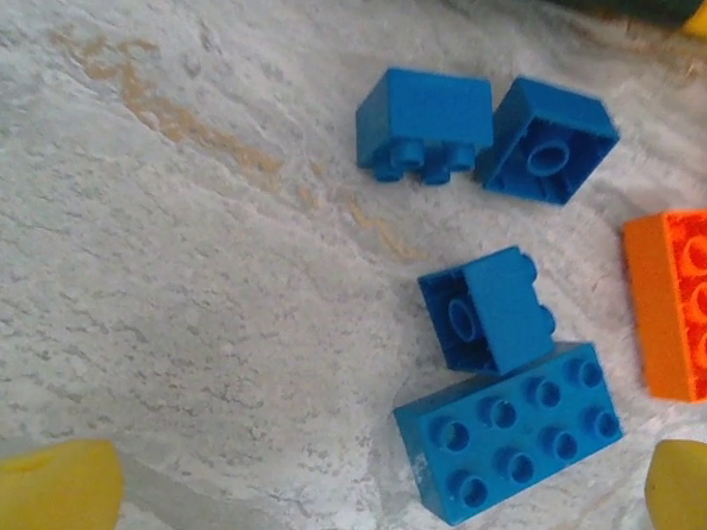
Question: Gripper's trailing side when heading for the orange lego @ column 686, row 278, camera view: right or left?
Answer: left

Question: To make space for a caption beside the small blue brick @ column 495, row 327, away from the orange lego @ column 686, row 278, should the image be padded on the left or right edge?
Answer: left

